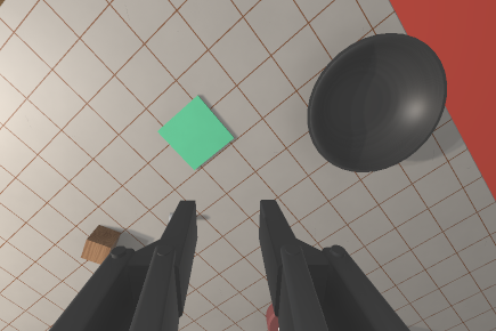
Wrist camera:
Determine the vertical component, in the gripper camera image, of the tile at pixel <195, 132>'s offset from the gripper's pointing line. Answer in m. Up by 0.007 metres
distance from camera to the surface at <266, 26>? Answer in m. 0.256 metres
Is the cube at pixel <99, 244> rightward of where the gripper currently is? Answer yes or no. No
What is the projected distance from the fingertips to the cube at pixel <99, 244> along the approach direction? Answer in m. 0.155 metres
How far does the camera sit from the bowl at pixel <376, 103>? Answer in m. 0.279 metres
